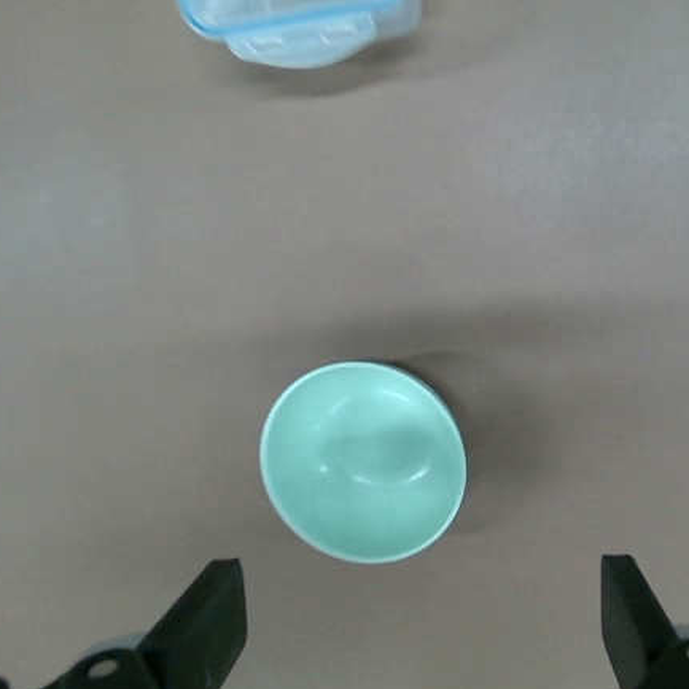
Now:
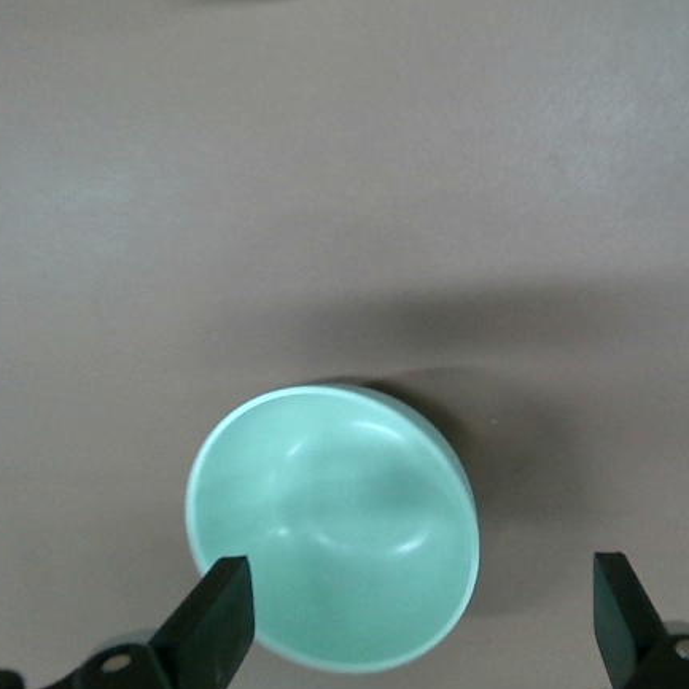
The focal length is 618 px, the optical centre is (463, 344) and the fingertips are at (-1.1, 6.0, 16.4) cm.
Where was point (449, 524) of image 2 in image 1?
[444, 463]
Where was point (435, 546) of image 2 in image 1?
[432, 478]
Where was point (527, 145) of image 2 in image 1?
[497, 200]
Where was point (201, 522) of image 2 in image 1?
[271, 458]
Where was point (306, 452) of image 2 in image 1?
[343, 411]
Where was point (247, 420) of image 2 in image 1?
[306, 387]
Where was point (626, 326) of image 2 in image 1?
[568, 326]
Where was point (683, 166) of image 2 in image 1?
[600, 216]
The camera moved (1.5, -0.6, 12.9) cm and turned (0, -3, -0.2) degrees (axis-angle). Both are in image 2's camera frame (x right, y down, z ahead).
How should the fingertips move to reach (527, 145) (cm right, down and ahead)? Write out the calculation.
Match in image 1: (497, 200)
Lens distortion: small
Corrected for the turn = (497, 200) rotated by (0, 3, 0.2) degrees = (530, 200)
Parallax in y = 200 - 145 = 55 px
Pixels from centre = 200 - 344 = -144 px
Depth = (focal length * move down - pixels from centre * move ahead) / parallax = (618 * (-0.6) - (-144) * 12.9) / 55 = (-370.8 - (-1857.6)) / 55 = 1486.8 / 55 = 27.0 cm
Right of the camera = (x - centre x) * depth / focal length = (527 - 463) * 27.0 / 618 = 2.8 cm
Down from the camera = (y - centre y) * depth / focal length = (145 - 344) * 27.0 / 618 = -8.7 cm
From the fingertips = (right, down, depth) - fingertips = (2.8, -8.7, 27.0) - (-1.1, 6.0, 16.4) = (3.9, -14.7, 10.6) cm
Between the fingers? no
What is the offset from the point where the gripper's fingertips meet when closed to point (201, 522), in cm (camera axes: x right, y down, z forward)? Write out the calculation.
Match in image 1: (271, 458)
Lens distortion: small
Corrected for the turn = (271, 458) rotated by (0, 3, 0.2) degrees = (306, 456)
Parallax in x = 306 - 201 = 105 px
Pixels from centre = 306 - 463 = -157 px
Depth = (focal length * move right - pixels from centre * move ahead) / parallax = (618 * 1.5 - (-157) * 12.9) / 105 = (927 - (-2025.3)) / 105 = 2952.3 / 105 = 28.1 cm
Right of the camera ~ -12.1 cm
Down from the camera ~ 8.2 cm
From the fingertips = (right, down, depth) - fingertips = (-12.1, 8.2, 28.1) - (-1.1, 6.0, 16.4) = (-11.0, 2.2, 11.7) cm
Between the fingers? no
